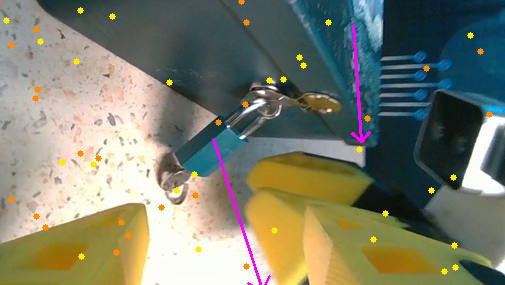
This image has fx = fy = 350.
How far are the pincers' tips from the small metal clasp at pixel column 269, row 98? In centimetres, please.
5.4 centimeters
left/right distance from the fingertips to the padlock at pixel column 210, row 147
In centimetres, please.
0.6 centimeters to the left
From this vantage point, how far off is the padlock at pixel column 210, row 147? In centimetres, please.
13.6 centimeters
